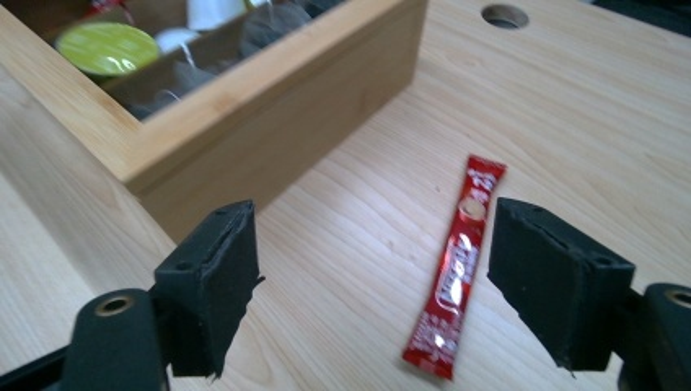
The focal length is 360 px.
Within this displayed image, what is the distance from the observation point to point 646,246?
22.3cm

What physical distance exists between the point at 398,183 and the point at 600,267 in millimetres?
187

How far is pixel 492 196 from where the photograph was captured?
24.4cm

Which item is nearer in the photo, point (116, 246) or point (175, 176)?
point (175, 176)

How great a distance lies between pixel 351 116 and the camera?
0.259 metres

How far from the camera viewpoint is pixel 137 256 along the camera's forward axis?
21.6 cm

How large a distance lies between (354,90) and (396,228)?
0.098 m

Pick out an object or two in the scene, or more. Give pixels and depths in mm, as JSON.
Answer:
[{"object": "red stick sachet", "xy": [453, 264], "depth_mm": 203}, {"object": "yellow-green pod", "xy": [105, 46], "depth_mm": 219}, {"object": "tea box", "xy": [277, 105], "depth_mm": 189}]

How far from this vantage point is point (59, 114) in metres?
0.157

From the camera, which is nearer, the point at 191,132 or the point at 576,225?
the point at 191,132

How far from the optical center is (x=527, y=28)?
1.174ft

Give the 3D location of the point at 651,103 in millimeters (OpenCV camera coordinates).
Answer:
(258, -78, 297)

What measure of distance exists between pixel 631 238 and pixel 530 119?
0.368 ft

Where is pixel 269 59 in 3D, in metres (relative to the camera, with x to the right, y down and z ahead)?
(-0.040, -0.071, 0.186)

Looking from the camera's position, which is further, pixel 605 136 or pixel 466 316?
pixel 605 136

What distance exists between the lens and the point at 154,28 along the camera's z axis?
0.850 ft

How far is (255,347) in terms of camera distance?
7.42 inches

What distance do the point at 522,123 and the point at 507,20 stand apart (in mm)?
163
